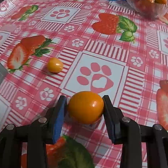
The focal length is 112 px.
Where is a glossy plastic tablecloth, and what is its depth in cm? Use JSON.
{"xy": [141, 48], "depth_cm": 16.7}
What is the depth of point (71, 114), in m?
0.103
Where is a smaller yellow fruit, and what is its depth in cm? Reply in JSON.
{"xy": [54, 64], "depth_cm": 14.1}
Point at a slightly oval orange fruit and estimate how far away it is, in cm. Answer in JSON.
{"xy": [85, 107], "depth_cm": 9.7}
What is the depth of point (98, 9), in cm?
23.1
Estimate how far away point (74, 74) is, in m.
0.150
